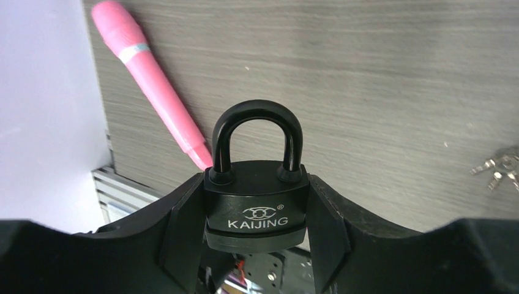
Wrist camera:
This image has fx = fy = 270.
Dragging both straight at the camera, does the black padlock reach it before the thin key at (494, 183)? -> yes
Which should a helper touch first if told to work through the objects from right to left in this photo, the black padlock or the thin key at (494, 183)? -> the thin key
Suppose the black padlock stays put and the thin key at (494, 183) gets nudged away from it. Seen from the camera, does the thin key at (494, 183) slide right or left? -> right
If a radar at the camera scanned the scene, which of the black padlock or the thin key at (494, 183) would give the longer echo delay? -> the thin key
